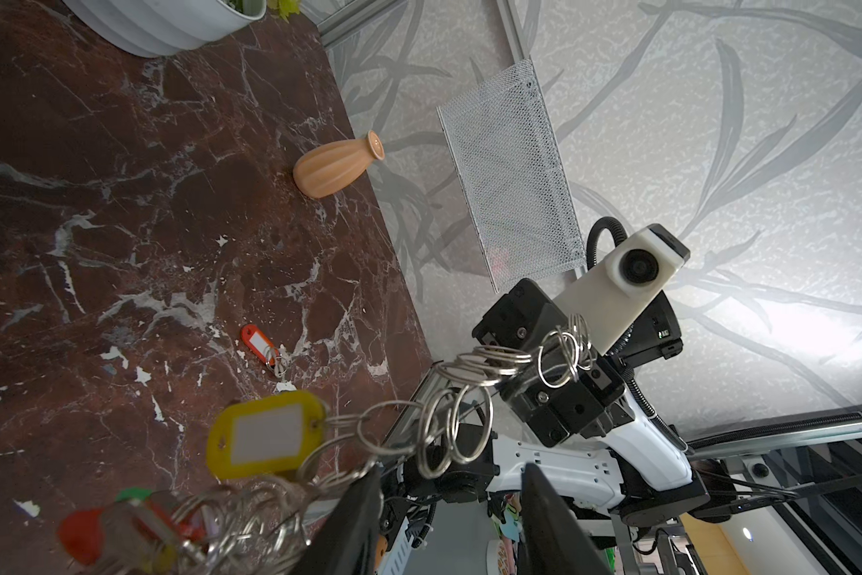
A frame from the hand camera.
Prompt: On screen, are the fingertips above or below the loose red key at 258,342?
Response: below

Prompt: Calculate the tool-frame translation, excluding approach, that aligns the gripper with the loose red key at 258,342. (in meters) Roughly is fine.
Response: 0.20m left; 0.11m down

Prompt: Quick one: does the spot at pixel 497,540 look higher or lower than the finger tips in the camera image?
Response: lower

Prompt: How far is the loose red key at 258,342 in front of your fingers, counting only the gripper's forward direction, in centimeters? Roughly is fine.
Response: 23cm

